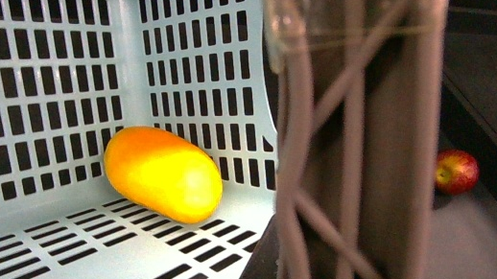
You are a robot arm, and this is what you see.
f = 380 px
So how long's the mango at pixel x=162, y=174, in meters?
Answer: 0.104 meters
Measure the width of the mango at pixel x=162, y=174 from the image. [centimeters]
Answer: 6.5 centimeters
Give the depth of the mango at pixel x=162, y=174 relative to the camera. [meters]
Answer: 0.293 meters
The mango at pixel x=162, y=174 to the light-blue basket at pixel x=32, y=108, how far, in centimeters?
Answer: 11.4 centimeters
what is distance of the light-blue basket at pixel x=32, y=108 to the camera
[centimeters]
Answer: 29.4 centimeters
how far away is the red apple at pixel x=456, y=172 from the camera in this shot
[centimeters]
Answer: 68.0 centimeters
